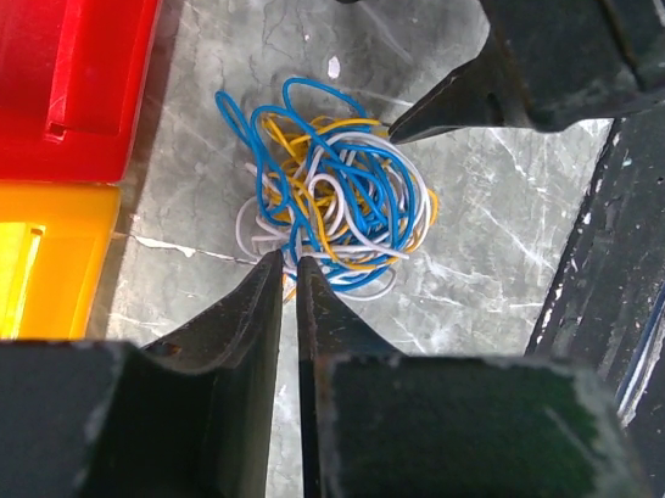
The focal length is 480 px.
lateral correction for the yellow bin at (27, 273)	Left
